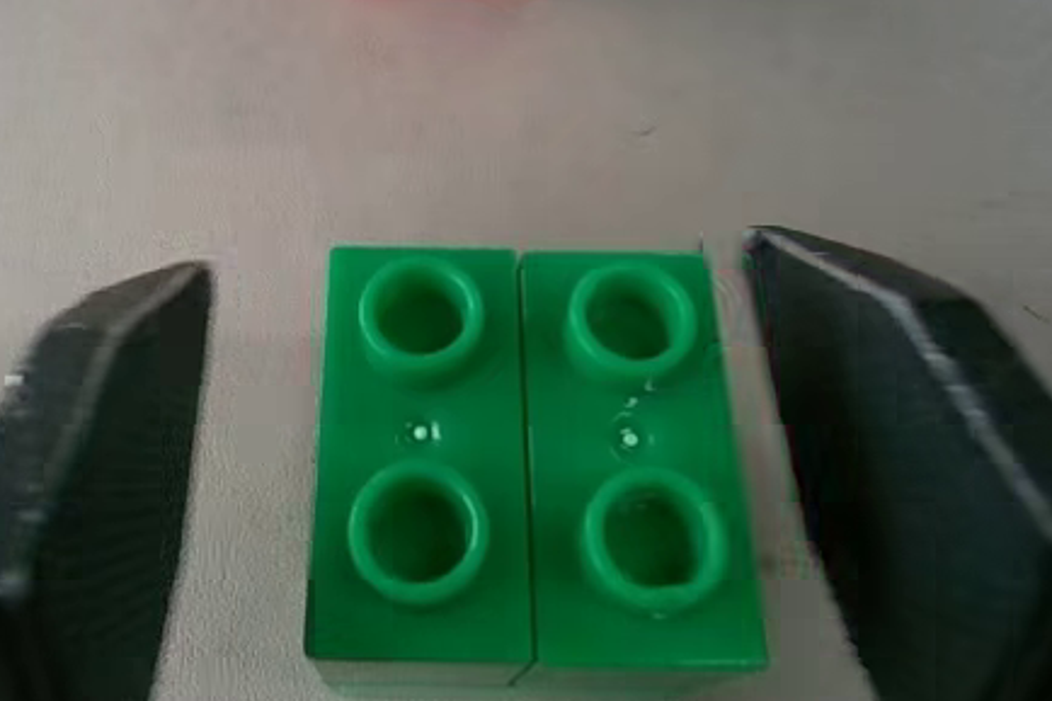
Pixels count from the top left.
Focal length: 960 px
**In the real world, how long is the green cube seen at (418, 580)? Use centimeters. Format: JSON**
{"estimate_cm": 3.9}

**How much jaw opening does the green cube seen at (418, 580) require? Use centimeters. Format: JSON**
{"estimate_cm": 1.8}

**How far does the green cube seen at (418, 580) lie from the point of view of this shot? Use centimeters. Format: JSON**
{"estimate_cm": 8.3}

